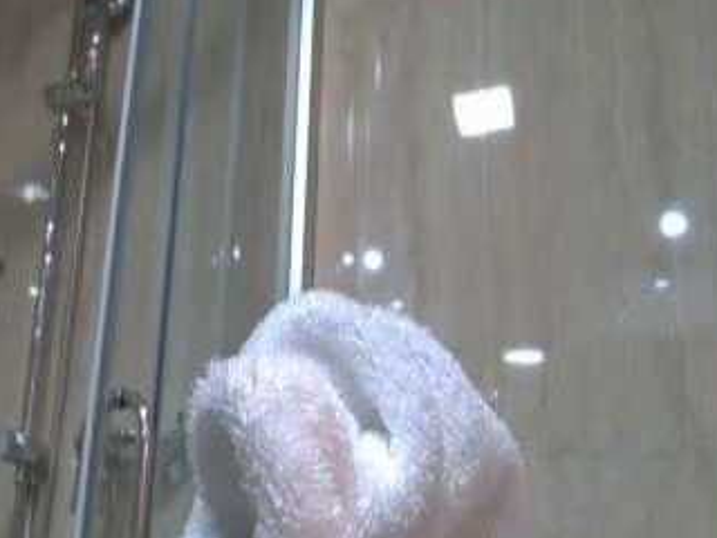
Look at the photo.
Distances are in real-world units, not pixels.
How far would I have to move to get from the spot at (144, 330) to the spot at (90, 256) in a straight line? Answer: 0.63 m
Distance of the spot at (662, 90) from camera < 3 m? Answer: yes
depth check: the spot at (144, 330) beyond the spot at (433, 234)? Answer: no
